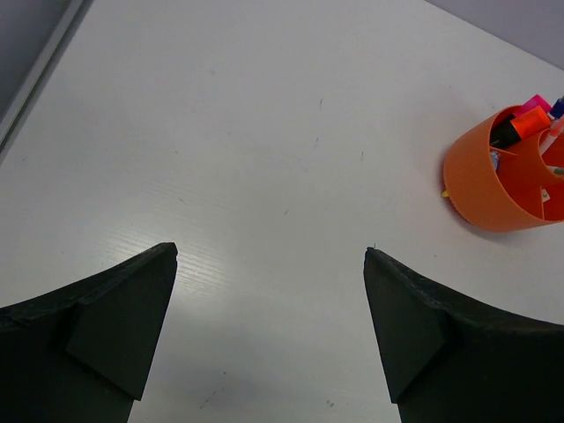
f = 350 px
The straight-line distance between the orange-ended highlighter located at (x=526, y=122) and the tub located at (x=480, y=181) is 8.9 cm.
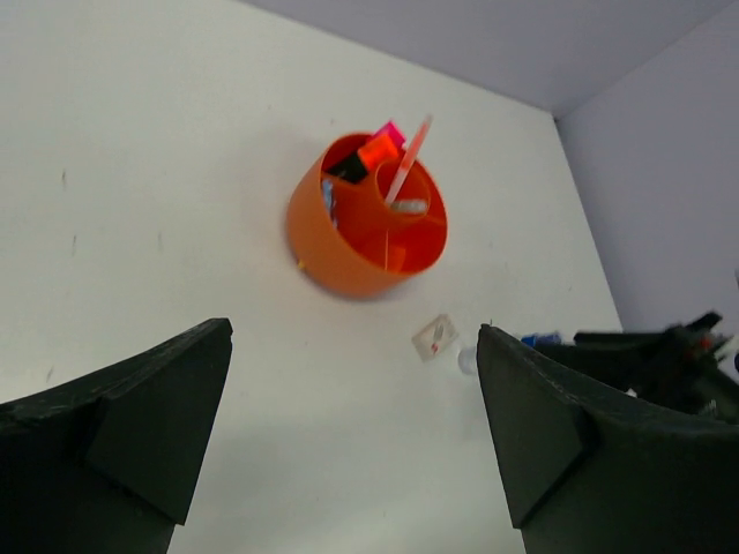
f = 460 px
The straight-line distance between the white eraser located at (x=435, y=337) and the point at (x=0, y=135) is 43.6 cm.
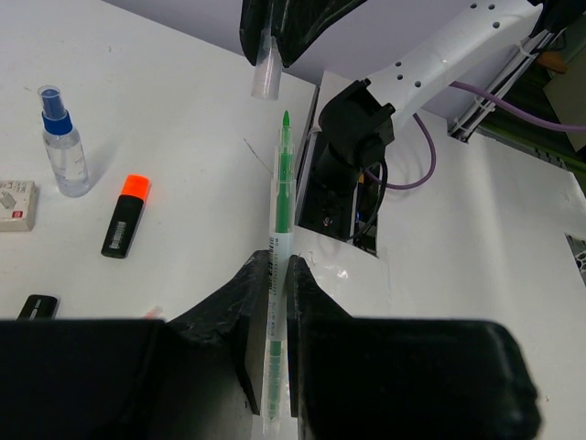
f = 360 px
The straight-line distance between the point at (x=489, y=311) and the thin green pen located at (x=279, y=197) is 47.1 cm.
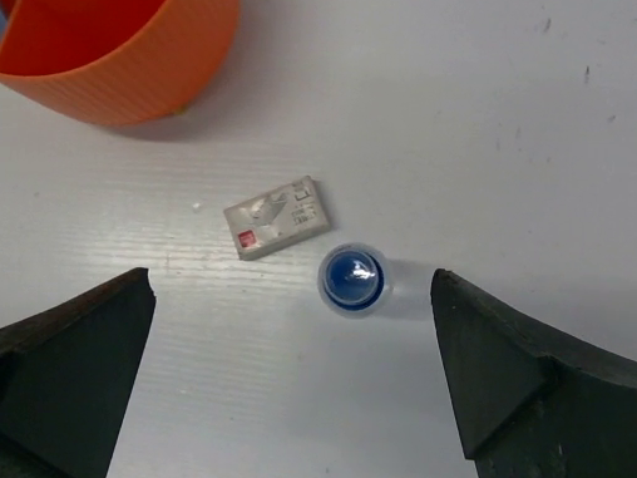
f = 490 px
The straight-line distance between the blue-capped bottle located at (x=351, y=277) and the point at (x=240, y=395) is 15.5 cm.
